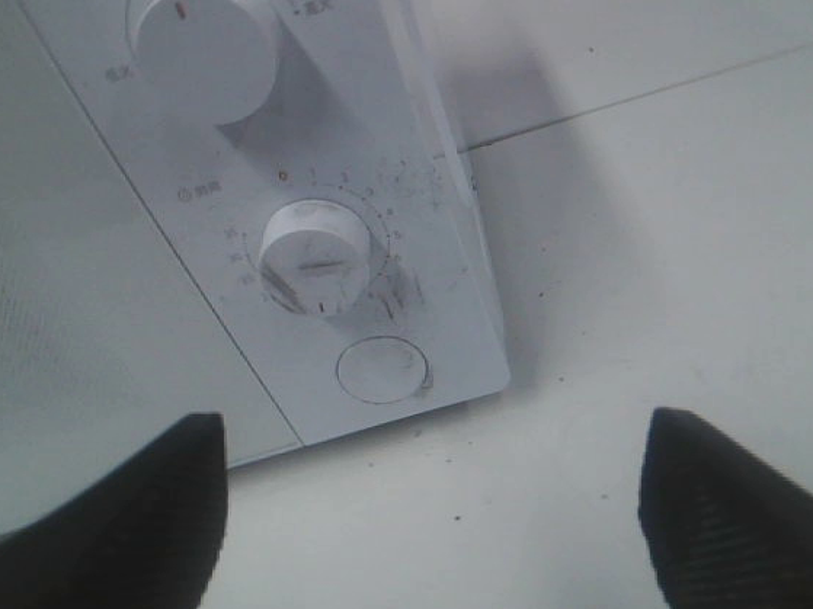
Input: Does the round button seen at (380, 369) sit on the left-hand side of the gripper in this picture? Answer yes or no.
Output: yes
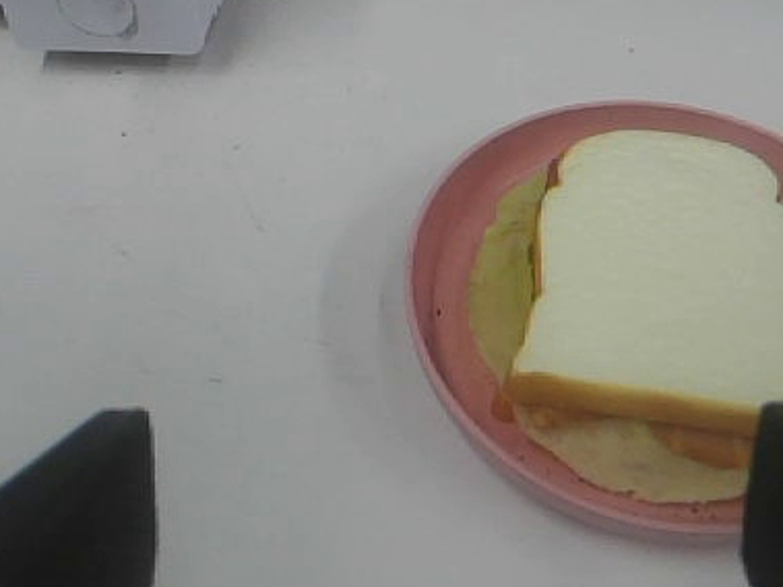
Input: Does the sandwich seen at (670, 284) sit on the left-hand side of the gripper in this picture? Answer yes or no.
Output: no
